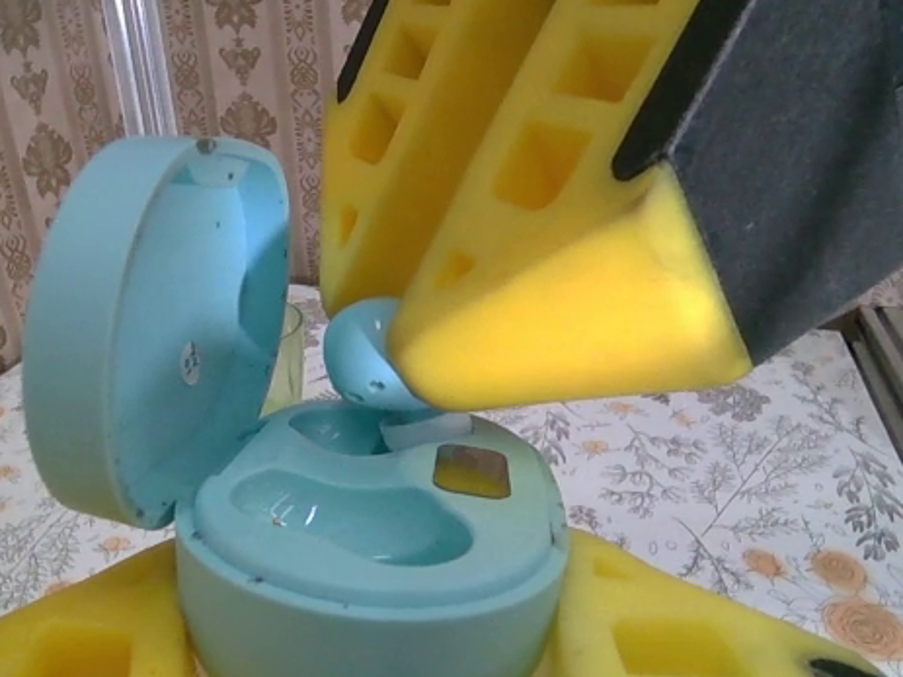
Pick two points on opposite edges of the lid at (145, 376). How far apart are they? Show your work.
Actual size ≈ 3.6 cm
Opposite edges: (124, 522), (182, 138)
Size in pixels = √((182 − 124)² + (522 − 138)²) = 388 px
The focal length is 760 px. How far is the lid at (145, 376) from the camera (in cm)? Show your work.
Depth = focal length × actual size ÷ size in pixels = 760 × 3.6 ÷ 388 = 7.1 cm
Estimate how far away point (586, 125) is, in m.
0.078
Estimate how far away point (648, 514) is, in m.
0.468
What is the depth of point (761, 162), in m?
0.075
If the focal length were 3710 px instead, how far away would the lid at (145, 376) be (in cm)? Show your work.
Depth = focal length × actual size ÷ size in pixels = 3710 × 3.6 ÷ 388 = 34.4 cm
